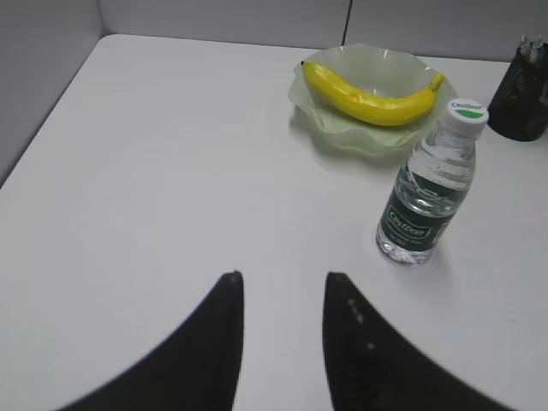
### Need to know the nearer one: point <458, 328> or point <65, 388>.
point <65, 388>

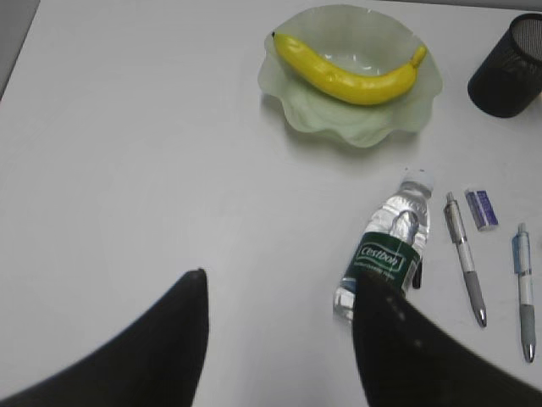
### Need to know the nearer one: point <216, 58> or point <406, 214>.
point <406, 214>

